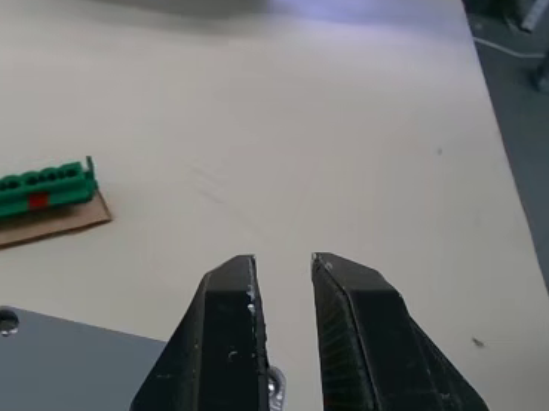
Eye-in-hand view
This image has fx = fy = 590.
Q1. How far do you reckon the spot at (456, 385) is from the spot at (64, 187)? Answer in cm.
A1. Best guess: 17.0 cm.

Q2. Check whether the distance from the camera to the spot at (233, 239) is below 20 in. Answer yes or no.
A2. Yes

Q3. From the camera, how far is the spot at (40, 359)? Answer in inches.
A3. Looks like 5.1 in.

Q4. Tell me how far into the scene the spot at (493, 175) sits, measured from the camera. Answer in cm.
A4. Depth: 28.6 cm.

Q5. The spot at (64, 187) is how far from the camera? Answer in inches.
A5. Close to 8.1 in.

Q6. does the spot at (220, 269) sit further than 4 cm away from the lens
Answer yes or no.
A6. Yes

